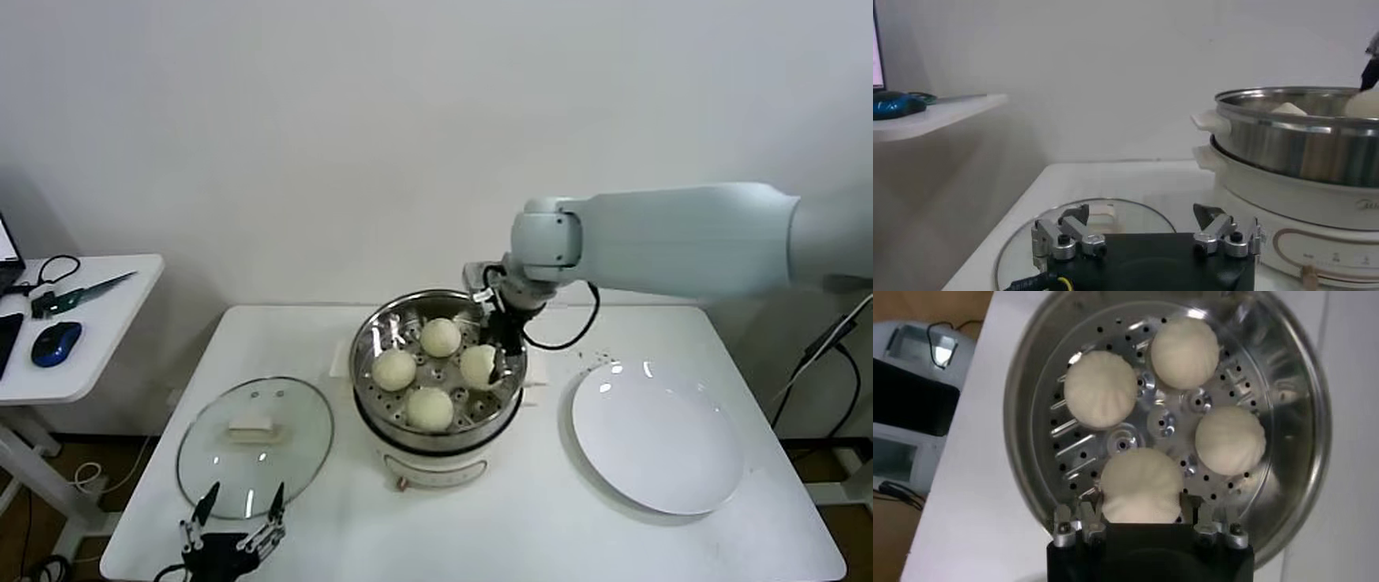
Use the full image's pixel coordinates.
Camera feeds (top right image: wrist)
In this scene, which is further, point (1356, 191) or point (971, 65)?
point (971, 65)

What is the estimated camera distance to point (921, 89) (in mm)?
698

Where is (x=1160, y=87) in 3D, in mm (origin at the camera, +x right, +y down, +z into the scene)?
(84, -160, 688)

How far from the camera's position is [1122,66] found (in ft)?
2.21

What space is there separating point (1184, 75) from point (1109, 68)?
196mm

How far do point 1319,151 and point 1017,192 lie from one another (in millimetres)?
766

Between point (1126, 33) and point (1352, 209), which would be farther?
point (1126, 33)

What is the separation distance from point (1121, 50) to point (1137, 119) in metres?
0.19

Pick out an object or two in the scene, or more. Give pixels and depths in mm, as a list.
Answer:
- cover [1111,214]: 394 mm

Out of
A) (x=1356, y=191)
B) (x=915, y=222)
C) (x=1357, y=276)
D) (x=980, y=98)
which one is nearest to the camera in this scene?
(x=1356, y=191)

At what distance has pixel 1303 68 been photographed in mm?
663

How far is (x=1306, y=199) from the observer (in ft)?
0.98

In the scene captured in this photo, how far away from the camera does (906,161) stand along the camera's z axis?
0.77 metres

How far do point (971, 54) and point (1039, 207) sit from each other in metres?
0.45

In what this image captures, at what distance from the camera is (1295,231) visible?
313 millimetres

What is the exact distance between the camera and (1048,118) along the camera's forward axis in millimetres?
723

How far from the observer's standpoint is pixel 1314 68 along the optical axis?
663mm

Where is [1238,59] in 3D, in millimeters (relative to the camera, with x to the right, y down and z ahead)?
(279, -227, 659)
